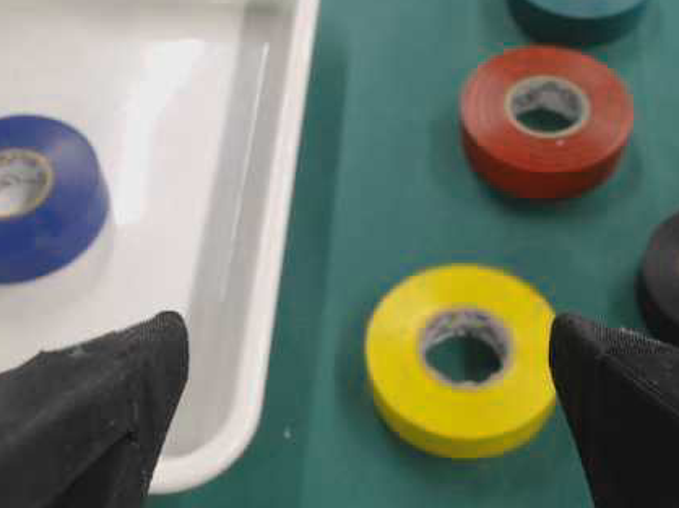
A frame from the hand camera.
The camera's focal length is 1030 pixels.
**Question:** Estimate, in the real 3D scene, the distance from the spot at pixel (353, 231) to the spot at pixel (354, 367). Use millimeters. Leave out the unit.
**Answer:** 66

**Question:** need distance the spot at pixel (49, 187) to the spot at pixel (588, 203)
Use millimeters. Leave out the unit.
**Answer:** 228

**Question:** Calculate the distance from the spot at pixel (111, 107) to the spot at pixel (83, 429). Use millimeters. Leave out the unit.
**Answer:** 386

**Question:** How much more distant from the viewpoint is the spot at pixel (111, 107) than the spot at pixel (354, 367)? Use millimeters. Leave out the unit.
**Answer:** 83

